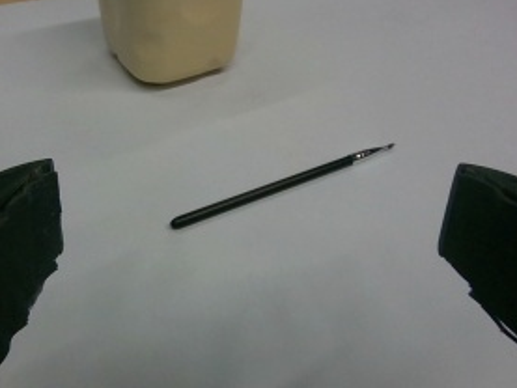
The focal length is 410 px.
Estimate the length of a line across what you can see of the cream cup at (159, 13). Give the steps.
Physical size ≈ 9.9 cm
Edges: (99, 13), (239, 13)
Size in pixels = 239 − 99 = 140 px
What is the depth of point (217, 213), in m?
0.209
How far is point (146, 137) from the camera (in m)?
0.248
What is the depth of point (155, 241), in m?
0.195
